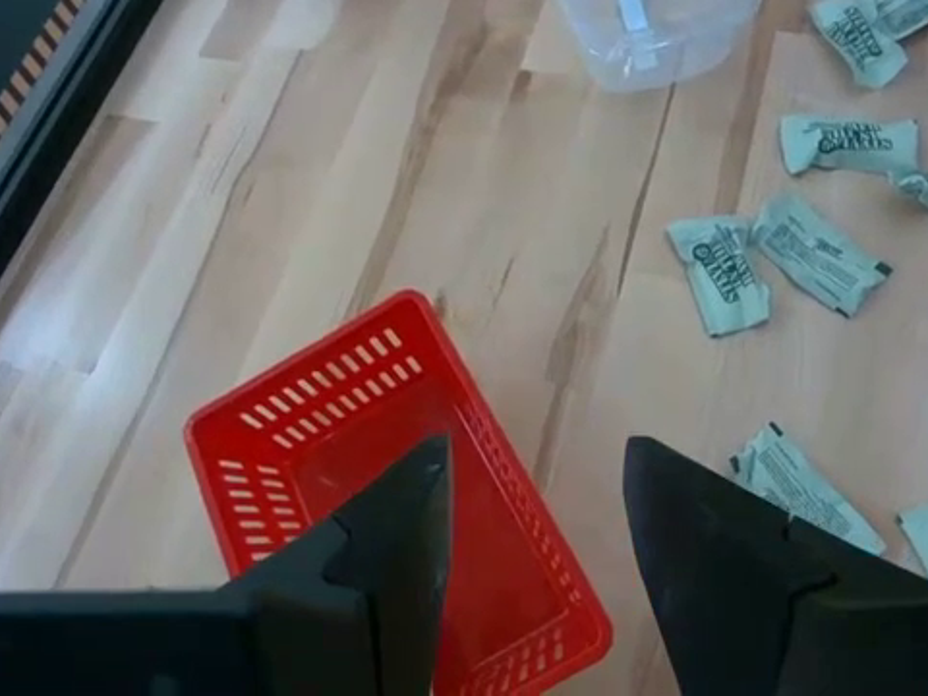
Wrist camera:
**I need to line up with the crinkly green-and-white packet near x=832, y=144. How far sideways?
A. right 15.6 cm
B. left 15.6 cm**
A

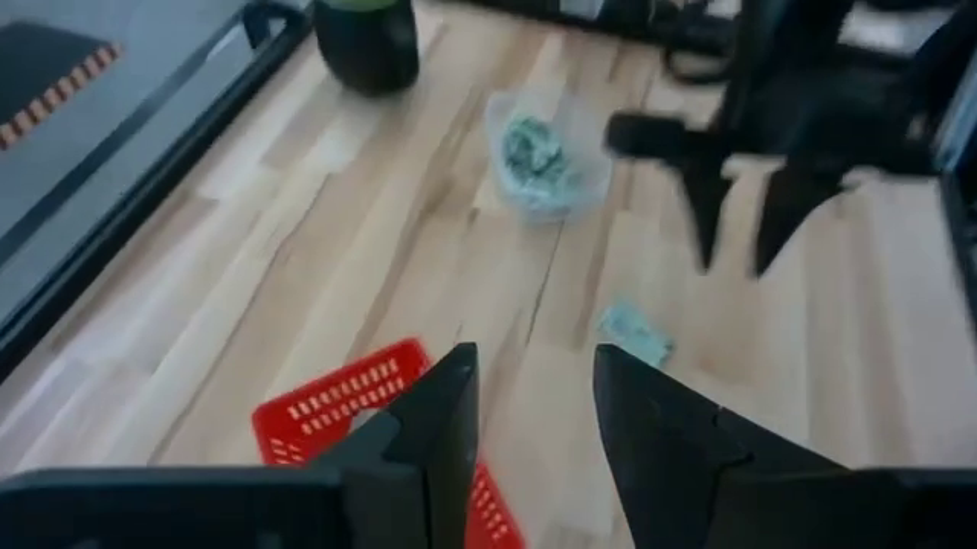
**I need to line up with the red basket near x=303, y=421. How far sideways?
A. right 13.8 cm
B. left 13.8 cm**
B

